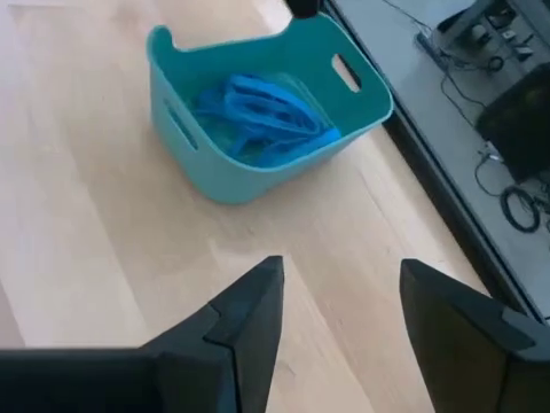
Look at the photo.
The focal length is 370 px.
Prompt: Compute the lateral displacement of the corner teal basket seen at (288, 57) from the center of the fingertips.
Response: left 2.9 centimetres

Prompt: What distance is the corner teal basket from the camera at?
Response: 29.7 centimetres

